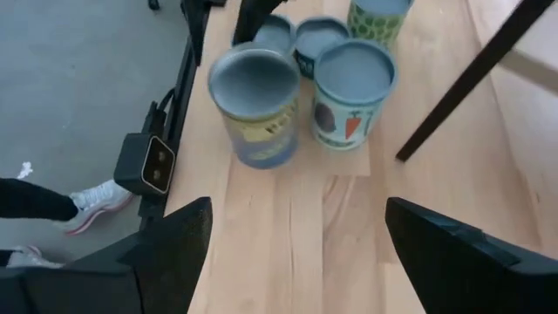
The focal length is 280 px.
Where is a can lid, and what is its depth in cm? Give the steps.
Position in the image: (355, 74)
Edge pixels: (315, 72), (396, 72)
Span in the image = 396 - 315 = 81 px
Actual span ≈ 6.4 cm
Distance from the camera = focal length * actual span / span in the image = 280 * 6.4 / 81 = 22.1 cm
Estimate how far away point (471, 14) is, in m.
0.35
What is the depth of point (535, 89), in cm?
30.6
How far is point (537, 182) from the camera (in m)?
0.26
